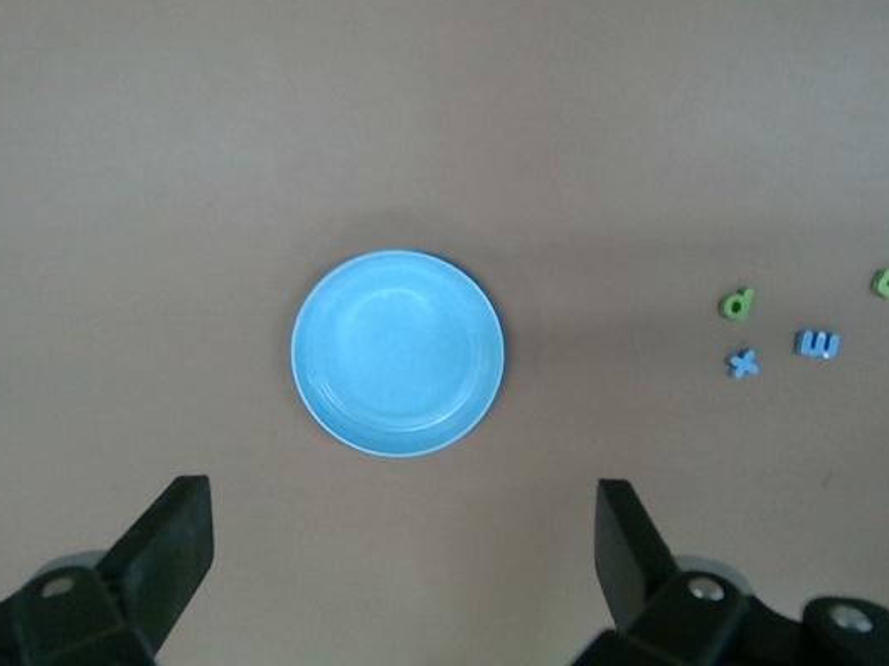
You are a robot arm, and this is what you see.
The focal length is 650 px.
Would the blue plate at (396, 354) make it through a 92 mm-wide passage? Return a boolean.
false

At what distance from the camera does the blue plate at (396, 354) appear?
around 63.4 cm

